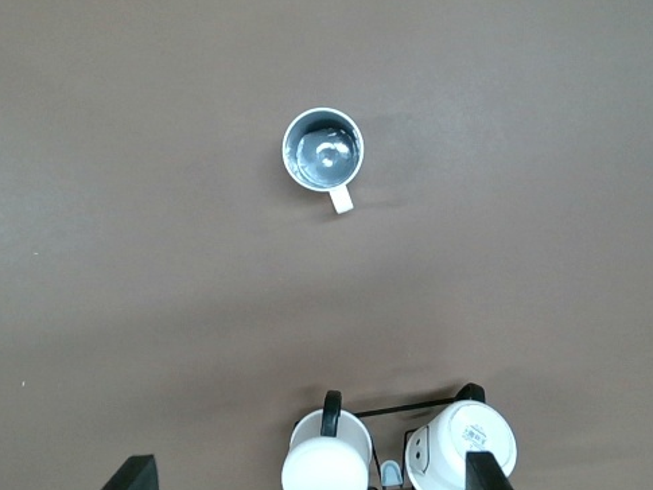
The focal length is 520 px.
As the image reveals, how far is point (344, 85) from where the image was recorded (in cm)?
61.1

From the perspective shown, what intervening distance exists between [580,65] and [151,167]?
513 mm

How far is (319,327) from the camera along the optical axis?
642 millimetres

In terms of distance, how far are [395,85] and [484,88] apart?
102mm

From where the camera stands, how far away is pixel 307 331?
64.3 centimetres

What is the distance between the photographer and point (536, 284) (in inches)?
24.37

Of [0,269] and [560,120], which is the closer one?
[560,120]

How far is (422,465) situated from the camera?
1.737ft

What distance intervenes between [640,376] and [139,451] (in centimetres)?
64.5

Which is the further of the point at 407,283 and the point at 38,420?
the point at 38,420

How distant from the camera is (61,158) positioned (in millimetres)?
640

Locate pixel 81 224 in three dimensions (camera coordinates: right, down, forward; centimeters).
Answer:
(-29.8, -2.5, 64.6)

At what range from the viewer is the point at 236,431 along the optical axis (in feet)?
2.17

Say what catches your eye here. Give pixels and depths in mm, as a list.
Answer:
- cup [323,150]: 610 mm

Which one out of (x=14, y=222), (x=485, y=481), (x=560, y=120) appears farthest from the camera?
(x=14, y=222)

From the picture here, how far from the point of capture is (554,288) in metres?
0.62

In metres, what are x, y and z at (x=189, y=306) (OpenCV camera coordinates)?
(-0.169, 0.077, 0.649)

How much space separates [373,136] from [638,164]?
31.3cm
